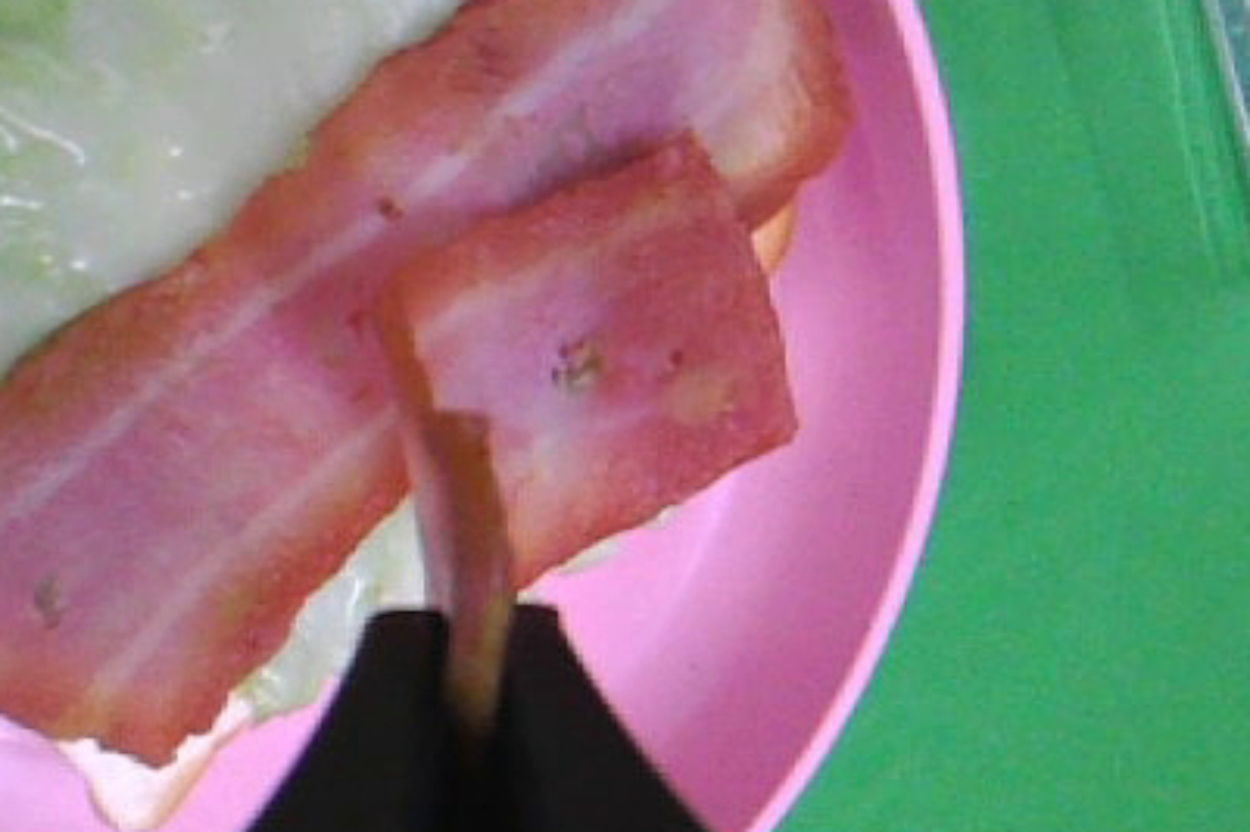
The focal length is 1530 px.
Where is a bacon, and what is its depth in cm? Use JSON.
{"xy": [600, 319], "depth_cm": 18.3}
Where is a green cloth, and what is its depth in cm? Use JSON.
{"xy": [1126, 817], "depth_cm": 28.6}
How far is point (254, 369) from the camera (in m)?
0.185
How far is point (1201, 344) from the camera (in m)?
0.270
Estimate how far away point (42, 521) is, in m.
0.180
